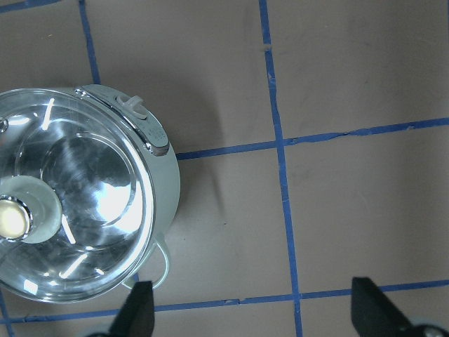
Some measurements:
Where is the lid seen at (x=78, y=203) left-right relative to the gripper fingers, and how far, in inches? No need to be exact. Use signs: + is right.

-9

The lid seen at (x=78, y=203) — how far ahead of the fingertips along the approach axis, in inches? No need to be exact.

11

